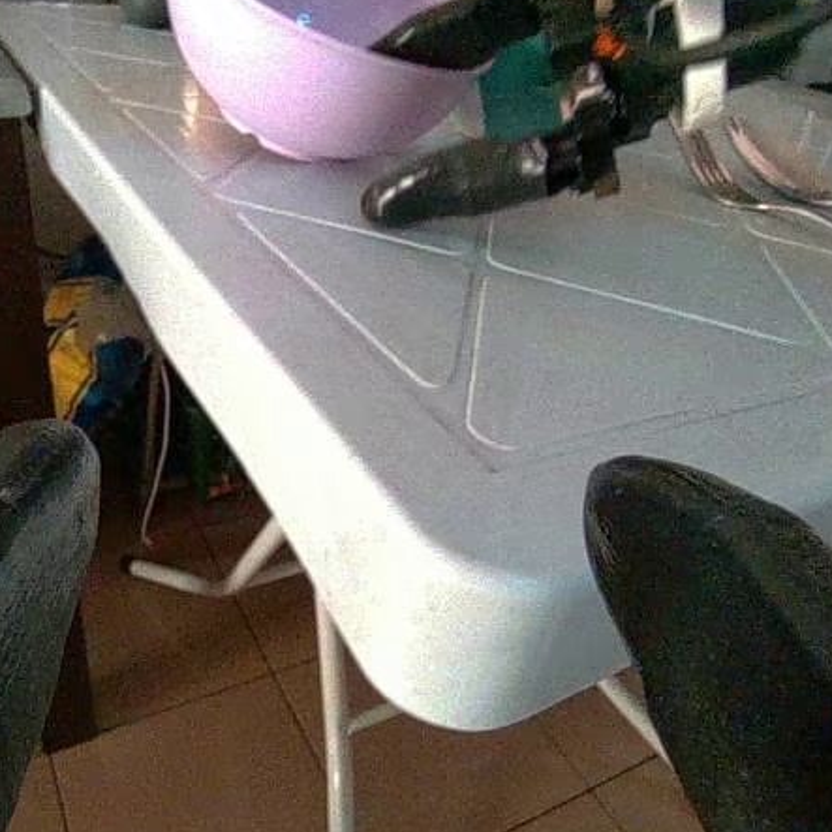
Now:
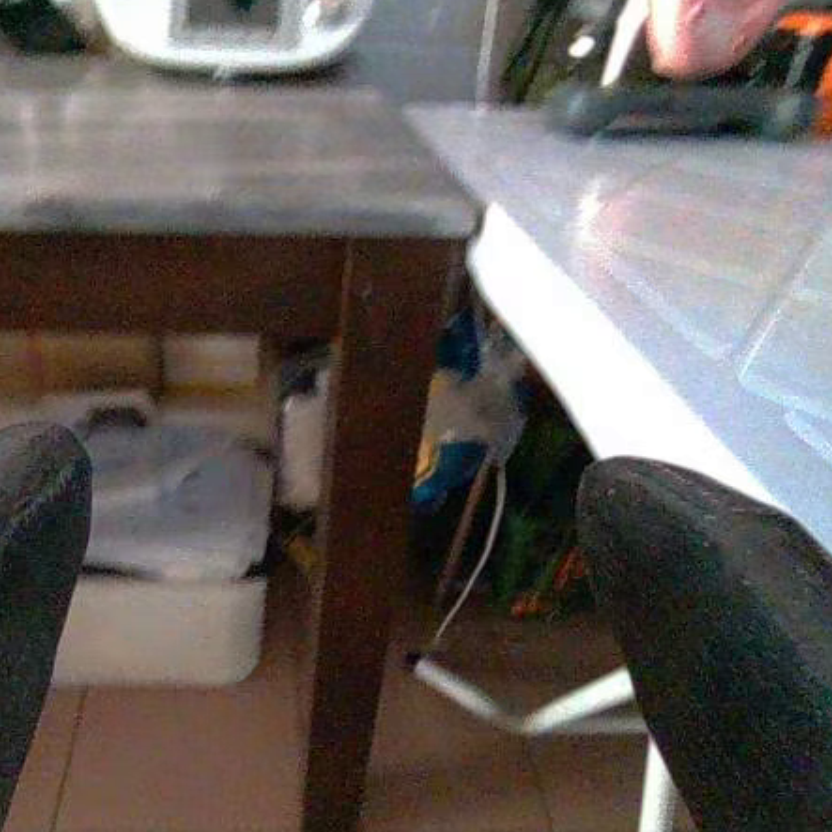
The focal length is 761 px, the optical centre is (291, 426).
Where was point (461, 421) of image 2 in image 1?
[110, 324]
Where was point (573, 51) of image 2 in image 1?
out of view
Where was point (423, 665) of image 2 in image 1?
[136, 565]
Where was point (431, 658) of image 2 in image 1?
[141, 557]
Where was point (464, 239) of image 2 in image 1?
[27, 121]
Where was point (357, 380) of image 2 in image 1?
out of view
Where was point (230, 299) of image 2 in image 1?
out of view
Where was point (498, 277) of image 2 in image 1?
[55, 147]
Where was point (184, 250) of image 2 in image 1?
out of view
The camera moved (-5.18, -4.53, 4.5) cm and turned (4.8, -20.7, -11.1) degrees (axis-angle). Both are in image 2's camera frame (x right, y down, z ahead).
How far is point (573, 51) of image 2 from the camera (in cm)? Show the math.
In image 1: out of view, so can't triangulate
Estimated depth: about 74.3 cm
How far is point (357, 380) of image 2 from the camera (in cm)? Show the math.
In image 1: out of view, so can't triangulate
Estimated depth: about 48.9 cm
